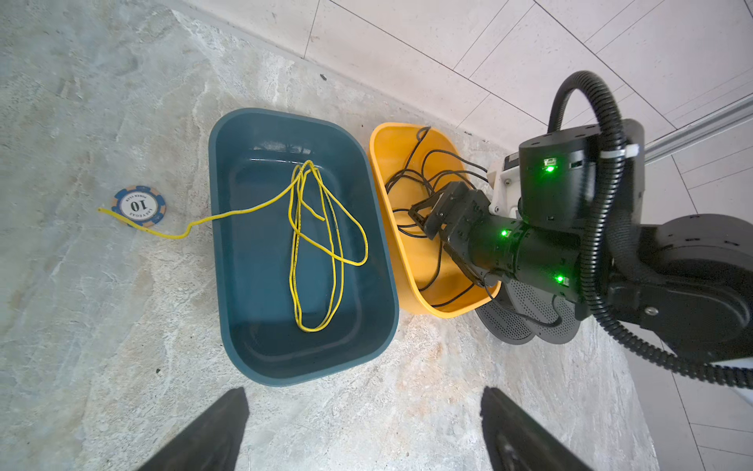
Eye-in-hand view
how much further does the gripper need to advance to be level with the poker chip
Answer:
About 18.0 cm, forward only.
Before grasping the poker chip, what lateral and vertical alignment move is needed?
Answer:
The move is 20.8 cm left and 1.2 cm up.
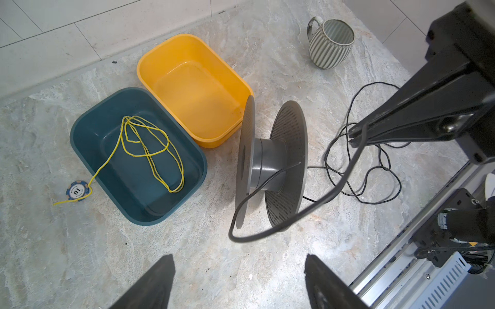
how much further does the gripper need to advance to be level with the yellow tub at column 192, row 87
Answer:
About 40.4 cm, forward only.
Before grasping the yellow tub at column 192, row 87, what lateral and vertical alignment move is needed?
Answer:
The move is 10.9 cm left and 5.4 cm up.
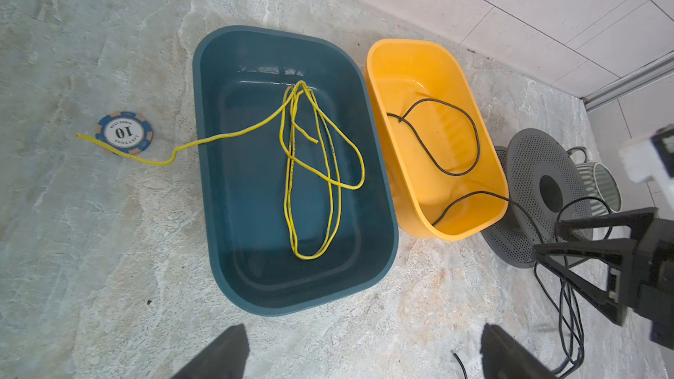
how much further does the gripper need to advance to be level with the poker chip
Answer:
About 17.7 cm, forward only.
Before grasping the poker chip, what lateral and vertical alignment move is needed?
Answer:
The move is 21.4 cm left and 2.2 cm up.
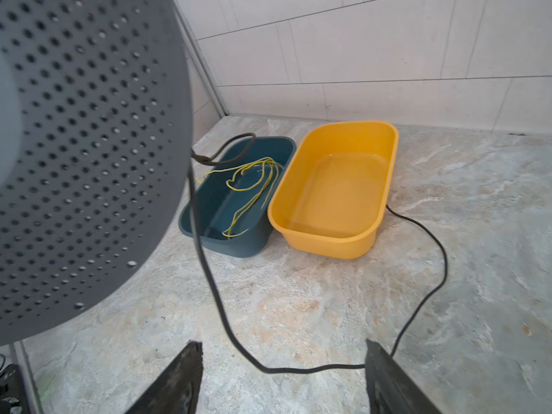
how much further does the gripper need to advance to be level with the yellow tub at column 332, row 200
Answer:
About 31.9 cm, forward only.
